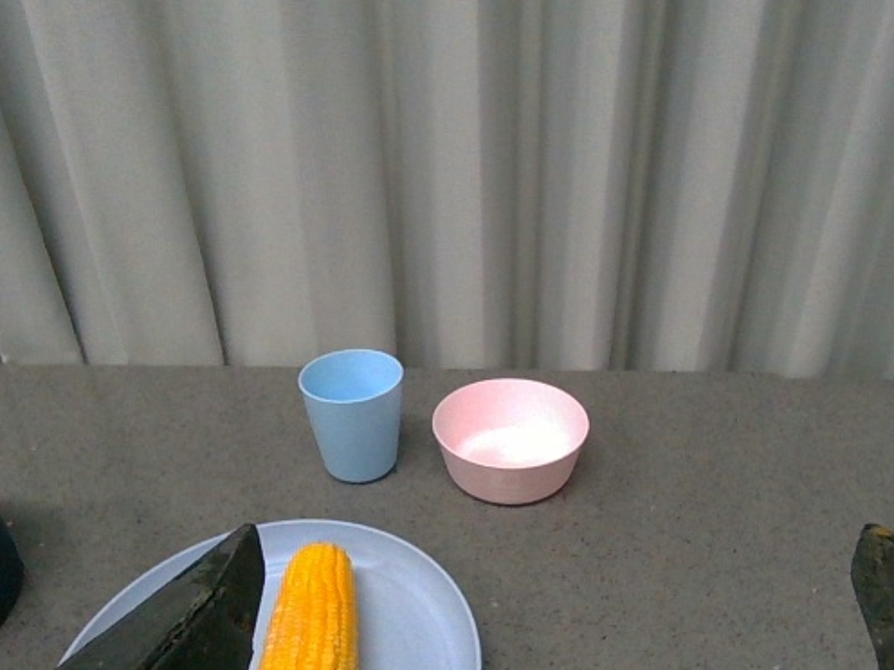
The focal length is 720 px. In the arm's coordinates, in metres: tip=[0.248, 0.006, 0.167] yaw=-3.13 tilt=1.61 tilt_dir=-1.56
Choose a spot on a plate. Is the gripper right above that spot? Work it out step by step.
Plate: at (420, 656)
Going straight down, the gripper lands: below the picture
Offset right in the picture ≈ -0.050 m
Offset up in the picture ≈ 0.209 m
Picture right, in the arm's axes = (cos(yaw), sin(yaw)) = (cos(-3.13), sin(-3.13)) = (-1.000, -0.012)
Picture up, in the arm's axes = (-sin(yaw), cos(yaw)) = (0.012, -1.000)
Move = offset right * picture right + offset up * picture up = -0.050 * (-1.000, -0.012) + 0.209 * (0.012, -1.000) = (0.053, -0.208) m
Target = tip + move = (0.248, 0.006) + (0.053, -0.208) = (0.301, -0.202) m
Distance to move = sqrt(0.053^2 + (-0.208)^2) = 0.215 m
Lined up (within 0.02 m)? 0.215 >= 0.02, so no
